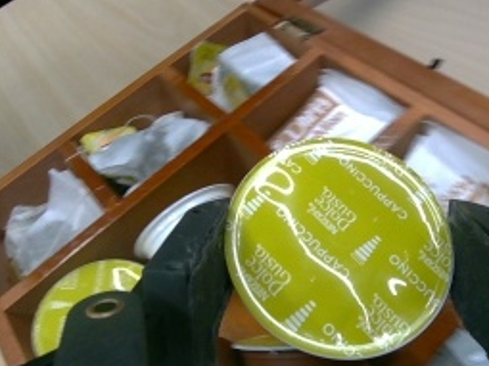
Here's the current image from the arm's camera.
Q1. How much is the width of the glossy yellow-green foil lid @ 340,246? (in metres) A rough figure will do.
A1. ~0.05 m.

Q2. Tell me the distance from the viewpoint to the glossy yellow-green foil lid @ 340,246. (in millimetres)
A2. ~84 mm.

